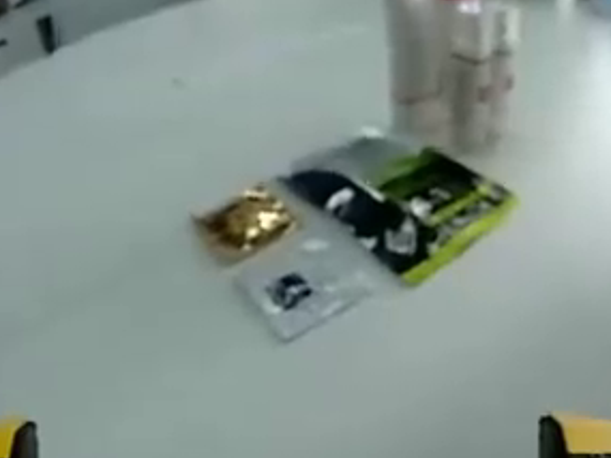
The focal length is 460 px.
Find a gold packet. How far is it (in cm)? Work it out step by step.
Position in the image: (256, 219)
Opposite edges: (207, 243), (283, 204)
Apparent span = √((283 - 207)² + (243 - 204)²) = 85 px
Actual span ≈ 6.3 cm
Distance from the camera = focal length · actual span / apparent span = 460 · 6.3 / 85 = 34.1 cm
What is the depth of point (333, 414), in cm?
20.8
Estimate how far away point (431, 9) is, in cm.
32.5
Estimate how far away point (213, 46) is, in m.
0.69
